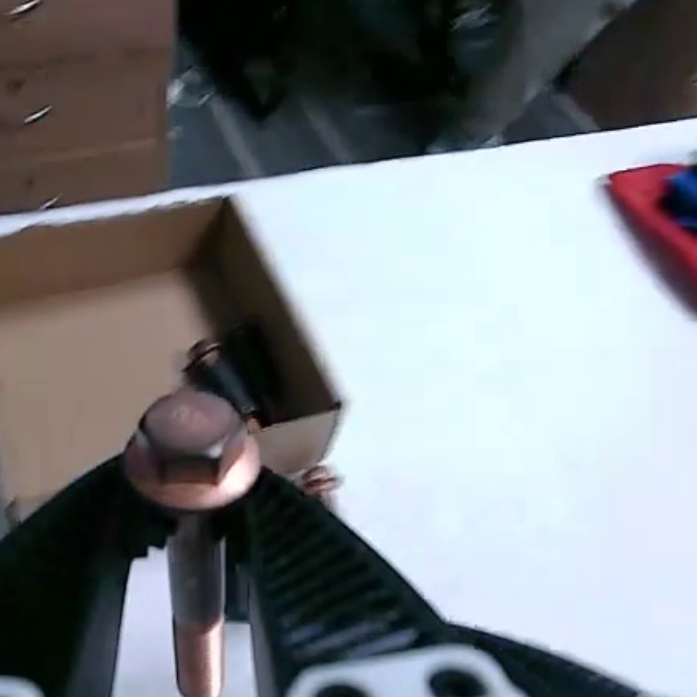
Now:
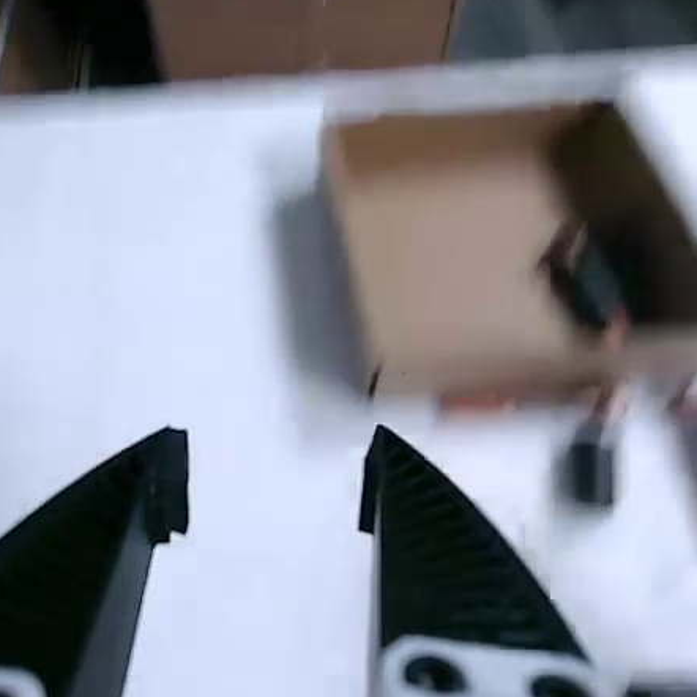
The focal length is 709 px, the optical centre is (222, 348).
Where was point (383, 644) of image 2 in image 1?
on the gripper
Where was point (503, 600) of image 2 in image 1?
on the gripper
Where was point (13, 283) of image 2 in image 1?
out of view
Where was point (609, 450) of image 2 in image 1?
hidden
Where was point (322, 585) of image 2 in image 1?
out of view
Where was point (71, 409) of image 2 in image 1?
out of view
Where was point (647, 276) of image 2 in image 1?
[276, 371]
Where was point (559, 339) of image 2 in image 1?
hidden
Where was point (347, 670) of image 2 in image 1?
out of view
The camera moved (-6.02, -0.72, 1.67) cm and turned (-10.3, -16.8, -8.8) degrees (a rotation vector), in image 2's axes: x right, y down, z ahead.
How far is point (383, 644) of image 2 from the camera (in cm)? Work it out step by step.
Same point in image 1: it moves with the camera, so can't triangulate
Estimated depth: about 8.0 cm
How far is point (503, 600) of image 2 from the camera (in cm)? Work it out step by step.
Same point in image 1: it moves with the camera, so can't triangulate
Estimated depth: about 8.6 cm
